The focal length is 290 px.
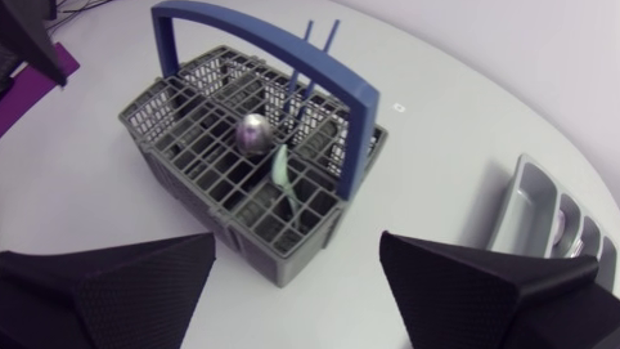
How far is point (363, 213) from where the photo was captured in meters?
0.34

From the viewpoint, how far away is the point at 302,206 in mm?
203

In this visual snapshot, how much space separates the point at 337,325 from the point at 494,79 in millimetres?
608

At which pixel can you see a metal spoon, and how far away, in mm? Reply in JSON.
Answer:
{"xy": [255, 133], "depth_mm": 208}

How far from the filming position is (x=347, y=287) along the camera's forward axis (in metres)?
0.29

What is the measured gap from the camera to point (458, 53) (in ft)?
1.86

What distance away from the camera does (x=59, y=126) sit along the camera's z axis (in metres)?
0.37

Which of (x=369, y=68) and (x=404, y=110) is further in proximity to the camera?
(x=369, y=68)

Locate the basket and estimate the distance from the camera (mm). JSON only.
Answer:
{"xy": [197, 166], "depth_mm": 220}

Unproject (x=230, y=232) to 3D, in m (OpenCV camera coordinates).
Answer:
(-0.066, 0.049, 0.237)

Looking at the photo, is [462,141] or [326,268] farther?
[462,141]

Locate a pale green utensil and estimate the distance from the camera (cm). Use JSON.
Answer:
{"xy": [284, 173], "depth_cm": 20.5}

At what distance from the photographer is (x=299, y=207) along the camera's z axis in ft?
0.69

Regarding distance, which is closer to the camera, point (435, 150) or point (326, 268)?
point (326, 268)

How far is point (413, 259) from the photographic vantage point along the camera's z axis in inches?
3.22

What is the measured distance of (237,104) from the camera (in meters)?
0.25

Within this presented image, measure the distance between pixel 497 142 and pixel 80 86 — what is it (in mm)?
782

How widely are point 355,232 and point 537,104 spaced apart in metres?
0.55

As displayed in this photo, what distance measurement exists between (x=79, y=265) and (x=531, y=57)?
2.331 feet

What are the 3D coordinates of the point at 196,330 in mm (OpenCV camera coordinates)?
(-113, 159, 250)
